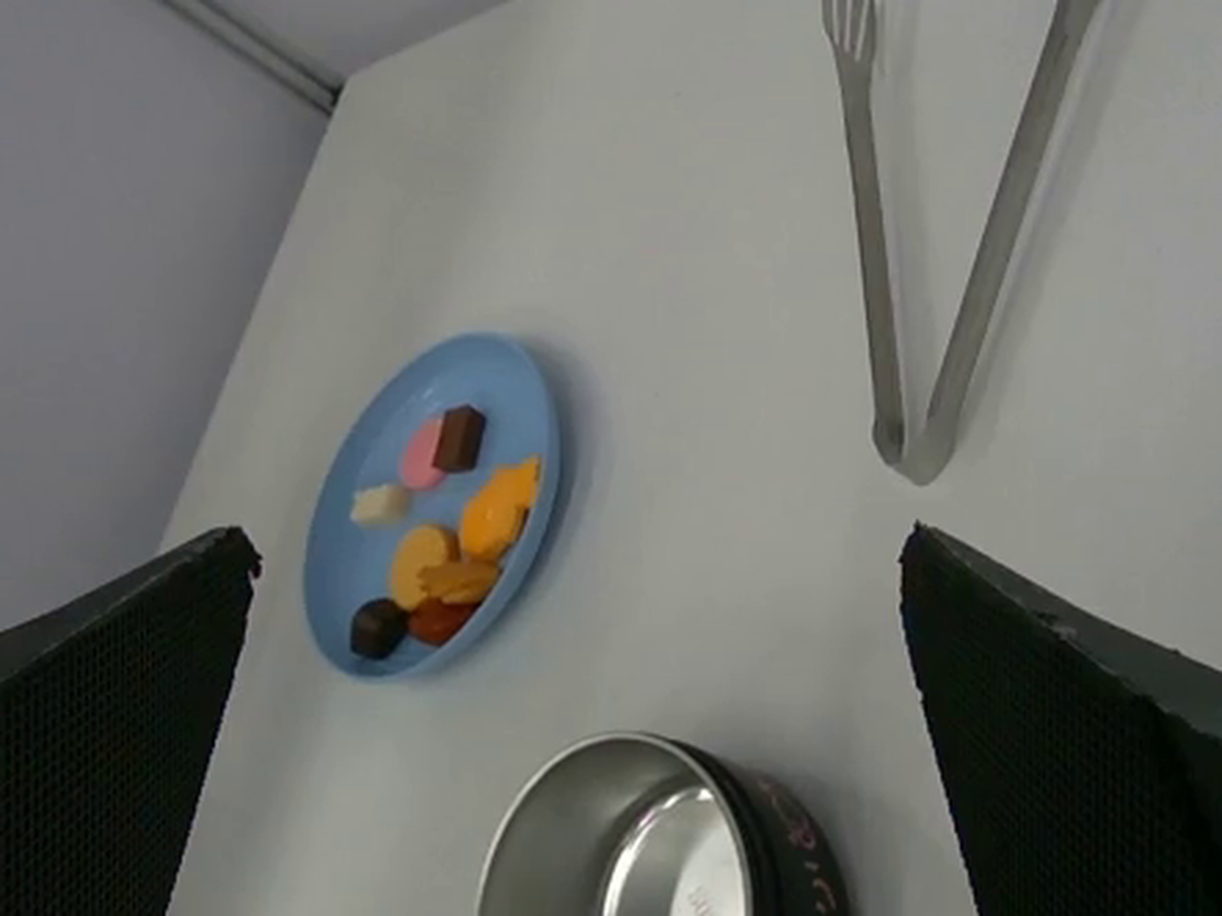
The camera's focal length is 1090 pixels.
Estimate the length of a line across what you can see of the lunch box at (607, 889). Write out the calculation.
Physical span ≈ 12.8 cm
Edges: (478, 889), (845, 889)
Apparent span = 845 - 478 = 367 px
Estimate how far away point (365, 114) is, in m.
0.922
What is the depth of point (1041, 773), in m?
0.104
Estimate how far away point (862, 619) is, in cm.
39.8
